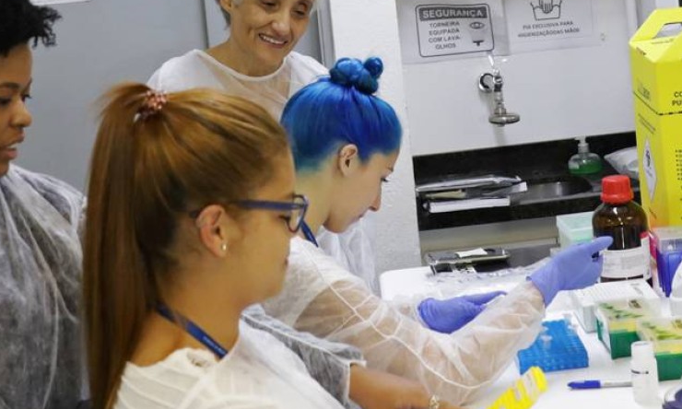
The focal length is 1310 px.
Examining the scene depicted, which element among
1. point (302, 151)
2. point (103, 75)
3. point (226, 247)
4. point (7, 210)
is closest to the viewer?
point (226, 247)

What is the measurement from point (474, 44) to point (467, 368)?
210 cm

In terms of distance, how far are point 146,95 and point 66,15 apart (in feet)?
7.19

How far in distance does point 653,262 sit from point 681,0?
151 cm

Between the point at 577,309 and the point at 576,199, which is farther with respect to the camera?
the point at 576,199

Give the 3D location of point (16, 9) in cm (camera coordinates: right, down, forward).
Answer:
(-39, -23, 155)

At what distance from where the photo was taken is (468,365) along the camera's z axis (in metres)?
1.96

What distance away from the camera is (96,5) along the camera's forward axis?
340 cm

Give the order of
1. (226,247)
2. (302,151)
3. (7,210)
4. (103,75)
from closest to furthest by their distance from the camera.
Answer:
(226,247) < (7,210) < (302,151) < (103,75)

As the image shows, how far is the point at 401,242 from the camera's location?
11.2ft

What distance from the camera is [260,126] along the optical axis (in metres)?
1.31

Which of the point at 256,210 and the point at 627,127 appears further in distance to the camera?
the point at 627,127

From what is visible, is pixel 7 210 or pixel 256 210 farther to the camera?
pixel 7 210

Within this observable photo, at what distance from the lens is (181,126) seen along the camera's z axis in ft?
4.23

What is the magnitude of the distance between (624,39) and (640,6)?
4.2 inches

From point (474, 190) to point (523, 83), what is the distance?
48 centimetres

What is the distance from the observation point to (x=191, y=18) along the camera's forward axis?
3.42 m

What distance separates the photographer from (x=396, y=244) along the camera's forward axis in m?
3.42

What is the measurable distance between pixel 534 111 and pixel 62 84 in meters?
1.42

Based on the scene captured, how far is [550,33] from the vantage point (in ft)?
12.9

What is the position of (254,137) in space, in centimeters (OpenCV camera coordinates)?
(-9, -7, 130)

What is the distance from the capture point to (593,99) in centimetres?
395

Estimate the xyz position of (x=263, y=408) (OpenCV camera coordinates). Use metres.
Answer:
(-0.07, 0.20, 1.26)
